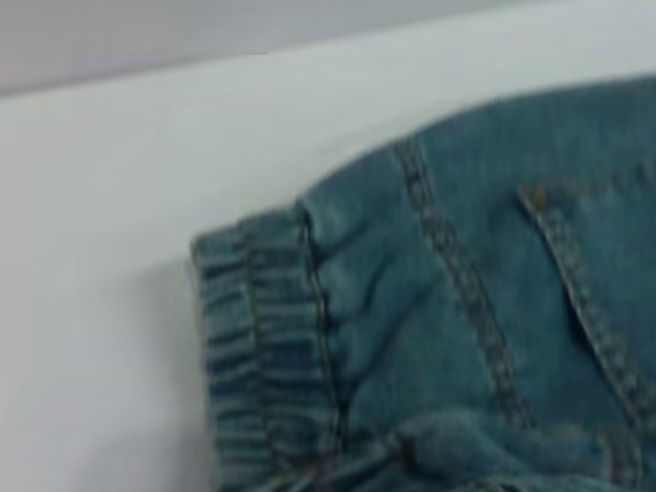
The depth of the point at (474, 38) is 42.6 centimetres.
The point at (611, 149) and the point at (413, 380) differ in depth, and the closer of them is the point at (413, 380).
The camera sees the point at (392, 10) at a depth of 41.9 centimetres.
